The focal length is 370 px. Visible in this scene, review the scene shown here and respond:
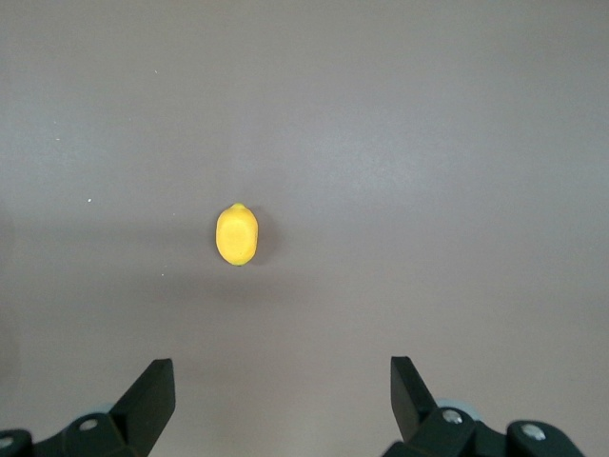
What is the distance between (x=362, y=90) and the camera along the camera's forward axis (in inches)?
21.66

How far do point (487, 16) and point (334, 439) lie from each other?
704 millimetres

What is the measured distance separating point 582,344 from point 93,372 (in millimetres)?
799

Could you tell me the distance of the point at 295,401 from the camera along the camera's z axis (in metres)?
0.602

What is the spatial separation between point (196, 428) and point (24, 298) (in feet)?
1.134

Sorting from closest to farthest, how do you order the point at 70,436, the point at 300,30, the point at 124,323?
the point at 70,436 → the point at 300,30 → the point at 124,323

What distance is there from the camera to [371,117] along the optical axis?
1.820 ft

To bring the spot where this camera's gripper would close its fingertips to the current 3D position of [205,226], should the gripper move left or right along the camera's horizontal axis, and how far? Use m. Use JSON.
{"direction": "left", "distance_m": 0.147}

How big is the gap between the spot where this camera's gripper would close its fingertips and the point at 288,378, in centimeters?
47.0

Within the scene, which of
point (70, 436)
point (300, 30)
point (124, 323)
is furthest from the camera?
point (124, 323)

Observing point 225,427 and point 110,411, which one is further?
point 225,427

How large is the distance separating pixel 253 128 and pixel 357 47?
0.640ft

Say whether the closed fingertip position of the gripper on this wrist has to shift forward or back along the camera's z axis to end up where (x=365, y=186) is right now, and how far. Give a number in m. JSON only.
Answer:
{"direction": "forward", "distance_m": 0.402}

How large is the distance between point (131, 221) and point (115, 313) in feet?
0.496

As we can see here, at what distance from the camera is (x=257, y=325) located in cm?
58.8

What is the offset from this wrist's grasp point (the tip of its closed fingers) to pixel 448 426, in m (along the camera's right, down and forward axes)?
(0.050, -0.006, -0.063)

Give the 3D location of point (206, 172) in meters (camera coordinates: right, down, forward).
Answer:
(-0.152, -0.087, 0.561)

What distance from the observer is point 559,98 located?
1.818 feet

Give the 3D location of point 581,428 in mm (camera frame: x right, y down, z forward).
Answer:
(461, 333, 613)

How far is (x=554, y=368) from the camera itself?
0.601m

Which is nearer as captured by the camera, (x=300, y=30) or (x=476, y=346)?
(x=300, y=30)

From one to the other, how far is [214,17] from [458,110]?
388 millimetres

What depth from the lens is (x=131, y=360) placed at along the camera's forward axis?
1.938 ft

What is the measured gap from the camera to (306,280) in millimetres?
581

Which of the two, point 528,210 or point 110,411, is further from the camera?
point 528,210

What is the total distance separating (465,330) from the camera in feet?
1.944

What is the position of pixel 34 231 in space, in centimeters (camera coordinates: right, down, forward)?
(-42.3, 0.3, 56.7)
